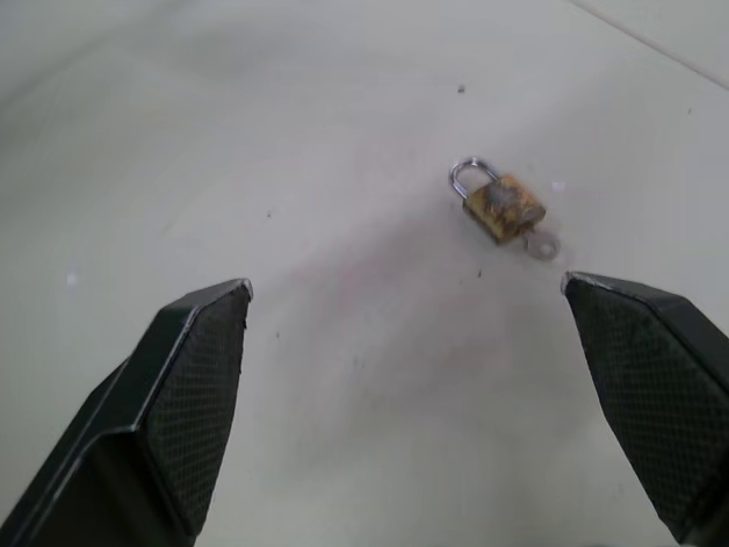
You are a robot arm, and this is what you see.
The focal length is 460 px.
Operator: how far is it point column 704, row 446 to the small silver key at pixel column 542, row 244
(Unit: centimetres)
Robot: 11.6 cm
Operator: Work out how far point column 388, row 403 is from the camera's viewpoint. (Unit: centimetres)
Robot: 14.3 cm
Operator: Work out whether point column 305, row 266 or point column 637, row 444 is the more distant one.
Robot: point column 305, row 266
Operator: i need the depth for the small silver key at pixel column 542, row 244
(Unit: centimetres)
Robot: 17.0 cm
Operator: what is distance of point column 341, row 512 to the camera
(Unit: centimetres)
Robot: 12.1 cm
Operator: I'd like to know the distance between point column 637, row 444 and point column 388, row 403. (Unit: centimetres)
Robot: 7.8 cm
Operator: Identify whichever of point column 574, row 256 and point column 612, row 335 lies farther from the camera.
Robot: point column 574, row 256
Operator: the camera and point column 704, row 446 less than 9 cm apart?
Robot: yep
